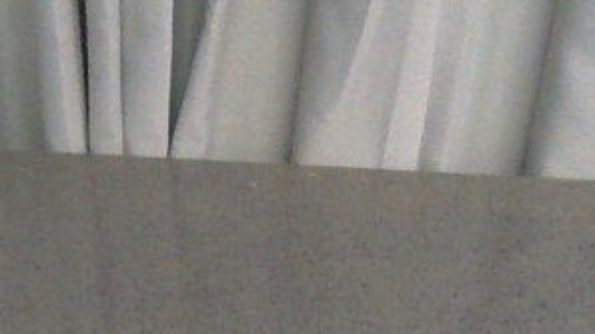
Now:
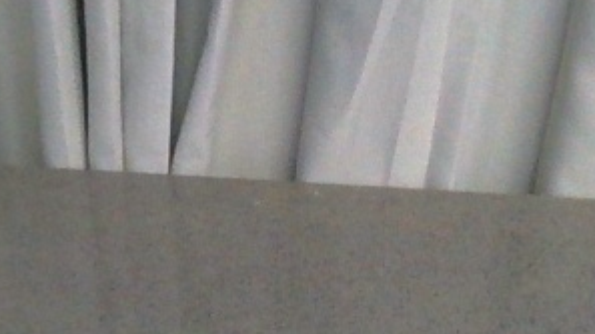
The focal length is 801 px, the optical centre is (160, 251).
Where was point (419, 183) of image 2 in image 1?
[412, 165]
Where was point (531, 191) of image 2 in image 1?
[521, 172]
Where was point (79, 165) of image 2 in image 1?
[80, 148]
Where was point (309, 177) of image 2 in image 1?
[305, 159]
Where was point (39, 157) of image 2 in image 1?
[41, 141]
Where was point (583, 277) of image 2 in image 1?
[570, 253]
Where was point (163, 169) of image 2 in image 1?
[162, 152]
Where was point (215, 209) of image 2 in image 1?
[213, 191]
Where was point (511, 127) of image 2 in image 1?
[502, 110]
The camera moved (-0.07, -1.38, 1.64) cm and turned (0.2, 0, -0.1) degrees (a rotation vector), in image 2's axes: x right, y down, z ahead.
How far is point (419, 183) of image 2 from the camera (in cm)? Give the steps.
In image 1: (412, 165)
Lens distortion: small
Corrected for the turn = (412, 165) rotated by (-0.2, 0, 0.1) degrees = (412, 168)
Parallax in y = 168 - 183 = -15 px
Pixels from centre = 168 - 251 = -83 px
Depth = (focal length × move down - pixels from centre × move ahead) / parallax = (801 × (-1.38) - (-83) × 1.64) / (-15) = (-1105.38 - (-136.12)) / (-15) = -969.26 / (-15) = 64.6 cm
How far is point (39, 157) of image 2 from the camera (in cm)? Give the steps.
In image 1: (41, 141)
Lens distortion: small
Corrected for the turn = (41, 141) rotated by (-0.2, 0, 0.1) degrees = (41, 144)
Parallax in y = 144 - 157 = -13 px
Pixels from centre = 144 - 251 = -107 px
Depth = (focal length × move down - pixels from centre × move ahead) / parallax = (801 × (-1.38) - (-107) × 1.64) / (-13) = (-1105.38 - (-175.48)) / (-13) = -929.9 / (-13) = 71.5 cm
